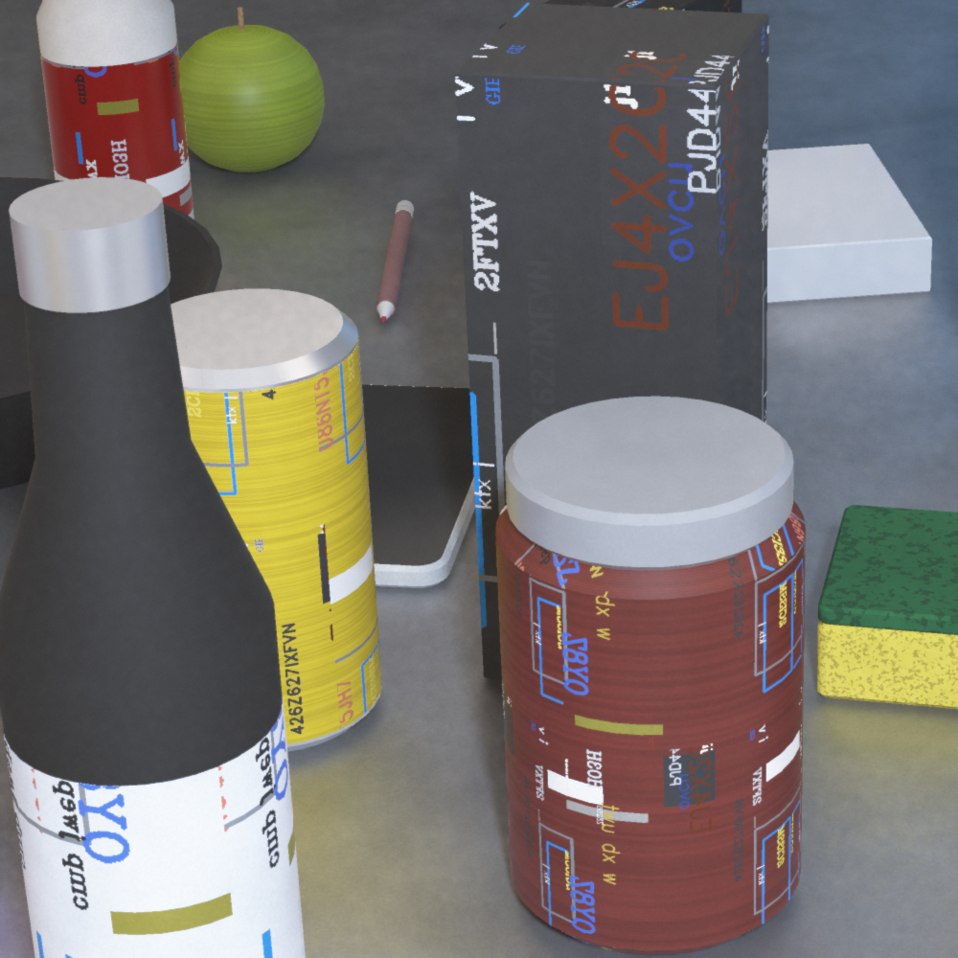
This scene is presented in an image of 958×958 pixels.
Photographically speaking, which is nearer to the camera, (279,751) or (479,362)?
(279,751)

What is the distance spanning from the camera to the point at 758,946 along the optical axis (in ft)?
2.232

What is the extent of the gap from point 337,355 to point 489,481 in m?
0.069

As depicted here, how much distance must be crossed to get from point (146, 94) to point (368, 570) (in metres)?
0.391

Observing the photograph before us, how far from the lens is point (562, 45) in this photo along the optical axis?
0.740 metres

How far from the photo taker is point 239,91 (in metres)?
1.188

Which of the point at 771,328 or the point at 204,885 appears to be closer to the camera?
the point at 204,885

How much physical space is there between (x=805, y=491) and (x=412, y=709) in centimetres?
18.8

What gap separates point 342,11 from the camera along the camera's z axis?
1461mm

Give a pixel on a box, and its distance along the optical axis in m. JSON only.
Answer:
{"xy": [840, 227], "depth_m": 1.069}

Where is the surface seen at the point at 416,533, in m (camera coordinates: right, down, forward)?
(-0.021, 0.018, 0.878)

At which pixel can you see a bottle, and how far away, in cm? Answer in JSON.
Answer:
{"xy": [134, 623], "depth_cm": 53.6}

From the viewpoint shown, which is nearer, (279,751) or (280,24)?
(279,751)

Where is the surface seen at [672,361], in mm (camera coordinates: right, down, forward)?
(54, -33, 741)

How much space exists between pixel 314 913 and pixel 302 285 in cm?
44.4

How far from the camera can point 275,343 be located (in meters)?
0.735

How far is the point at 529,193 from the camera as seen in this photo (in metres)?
0.732

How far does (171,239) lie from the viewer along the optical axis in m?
1.052

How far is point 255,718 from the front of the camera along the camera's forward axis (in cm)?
55.8
